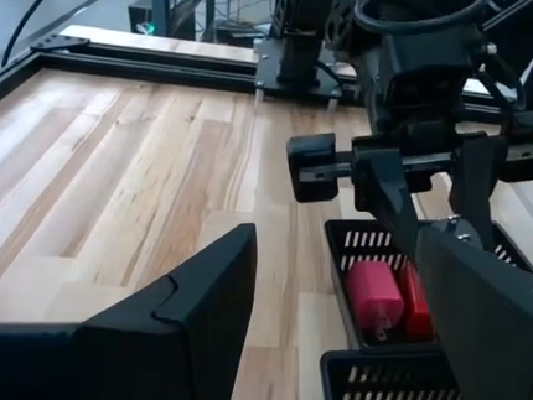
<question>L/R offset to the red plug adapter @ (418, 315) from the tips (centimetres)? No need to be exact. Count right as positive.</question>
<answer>+8</answer>
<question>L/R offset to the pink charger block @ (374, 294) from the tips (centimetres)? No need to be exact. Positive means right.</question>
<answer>+4</answer>
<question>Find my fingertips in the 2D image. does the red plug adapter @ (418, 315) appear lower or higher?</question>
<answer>lower</answer>
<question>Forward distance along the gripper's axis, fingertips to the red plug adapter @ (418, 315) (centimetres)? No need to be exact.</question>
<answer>15</answer>
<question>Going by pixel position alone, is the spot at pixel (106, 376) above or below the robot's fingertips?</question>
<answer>below</answer>
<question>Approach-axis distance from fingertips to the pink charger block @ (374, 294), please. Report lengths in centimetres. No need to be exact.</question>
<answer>15</answer>
